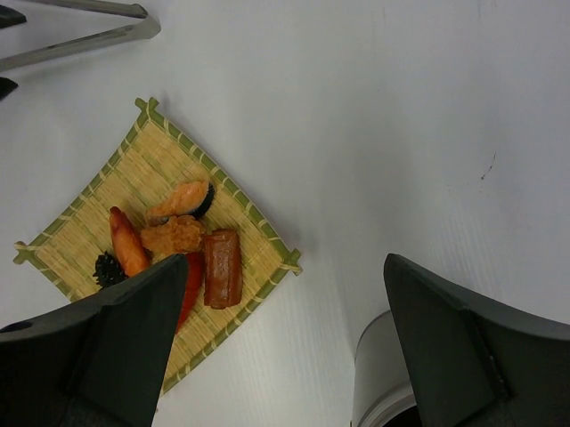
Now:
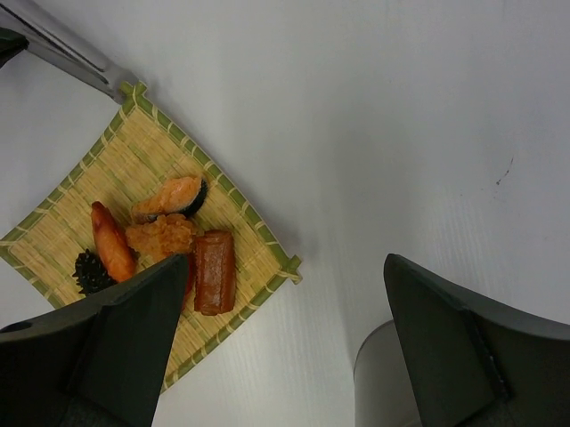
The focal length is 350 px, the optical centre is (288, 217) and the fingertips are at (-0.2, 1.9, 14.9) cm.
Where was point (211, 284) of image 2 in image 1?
[219, 279]
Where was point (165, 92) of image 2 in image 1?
[175, 106]
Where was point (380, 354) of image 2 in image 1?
[379, 345]
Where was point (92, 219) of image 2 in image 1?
[110, 223]
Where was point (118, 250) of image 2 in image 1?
[134, 250]
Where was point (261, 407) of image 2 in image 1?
[268, 397]
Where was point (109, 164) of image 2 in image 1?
[126, 173]
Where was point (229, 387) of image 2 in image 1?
[238, 378]
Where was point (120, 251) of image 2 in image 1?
[136, 251]
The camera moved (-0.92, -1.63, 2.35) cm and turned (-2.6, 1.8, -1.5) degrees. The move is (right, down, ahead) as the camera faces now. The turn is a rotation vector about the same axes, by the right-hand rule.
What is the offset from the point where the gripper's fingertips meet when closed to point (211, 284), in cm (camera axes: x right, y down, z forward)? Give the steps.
Match in image 1: (219, 279)
Lens distortion: small
Without the rotation = (219, 279) rotated by (2.6, -1.8, 1.5) degrees = (207, 261)
Disparity in y = 261 - 284 = -23 px
Pixels from centre = 261 - 217 = 44 px
Depth = (focal length × move down - pixels from centre × move ahead) / disparity = (350 × (-1.63) - 44 × 2.35) / (-23) = (-570.5 - 103.4) / (-23) = -673.9 / (-23) = 29.3 cm
Right of the camera = (x - centre x) × depth / focal length = (211 - 288) × 29.3 / 350 = -6.4 cm
Down from the camera = (y - centre y) × depth / focal length = (284 - 217) × 29.3 / 350 = 5.6 cm
Offset = (right, down, depth) - fingertips = (-6.4, 5.6, 29.3) - (-0.2, 1.9, 14.9) = (-6.2, 3.7, 14.4) cm
If I closed now, would that point be between the fingertips? no
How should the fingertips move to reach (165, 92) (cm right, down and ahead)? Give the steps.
Match in image 1: (175, 106)
Lens distortion: small
Without the rotation = (175, 106) rotated by (2.6, -1.8, 1.5) degrees = (164, 84)
Disparity in y = 84 - 92 = -8 px, too small to triangulate
Depth ≈ 31.4 cm
Right of the camera ≈ -11.2 cm
Down from the camera ≈ -11.4 cm
Offset = (right, down, depth) - fingertips = (-11.2, -11.4, 31.4) - (-0.2, 1.9, 14.9) = (-11.0, -13.3, 16.5) cm
If I closed now, would that point be between the fingertips? no
